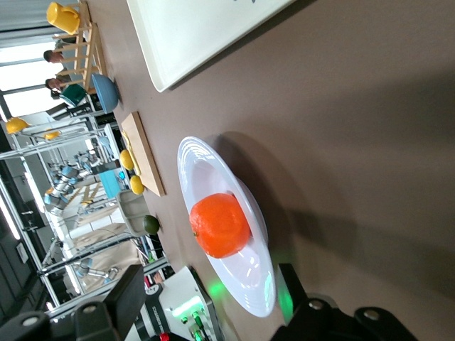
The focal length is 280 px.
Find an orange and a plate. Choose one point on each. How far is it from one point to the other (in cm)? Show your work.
Orange: pixel (220, 226), depth: about 29.3 cm
Plate: pixel (245, 273), depth: about 33.7 cm
Gap across the image: about 7.2 cm
Depth gap = 33.7 - 29.3 = 4.4 cm
Straight-line distance = sqrt(gap across the image^2 + depth gap^2) = sqrt(7.2^2 + 4.4^2) = 8.4 cm
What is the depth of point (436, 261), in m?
0.14
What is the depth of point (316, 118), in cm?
17.7
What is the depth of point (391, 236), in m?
0.16
